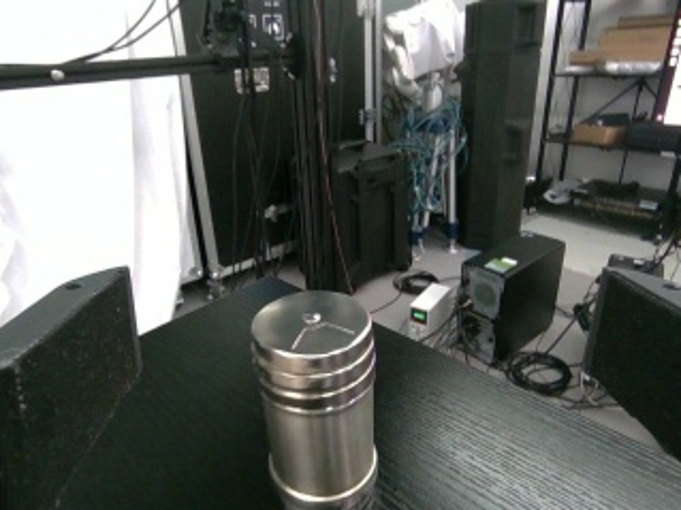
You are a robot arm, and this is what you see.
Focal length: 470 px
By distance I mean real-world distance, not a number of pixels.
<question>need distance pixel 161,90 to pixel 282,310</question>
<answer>5.4 ft.</answer>
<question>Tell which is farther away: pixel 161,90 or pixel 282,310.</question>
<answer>Pixel 161,90.</answer>
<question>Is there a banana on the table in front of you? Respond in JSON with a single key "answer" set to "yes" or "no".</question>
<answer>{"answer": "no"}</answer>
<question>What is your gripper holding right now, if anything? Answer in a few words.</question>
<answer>Nothing; the jaws are open</answer>
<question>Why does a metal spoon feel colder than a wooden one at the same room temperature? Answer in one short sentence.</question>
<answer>Metal conducts heat away from your skin faster than wood does.</answer>
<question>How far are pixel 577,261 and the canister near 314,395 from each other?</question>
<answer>8.3 ft.</answer>
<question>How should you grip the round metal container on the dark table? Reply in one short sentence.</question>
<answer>Close the jaws evenly around its sides and keep it upright, since its smooth metal could slip.</answer>
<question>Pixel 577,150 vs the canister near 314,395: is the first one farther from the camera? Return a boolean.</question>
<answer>True</answer>
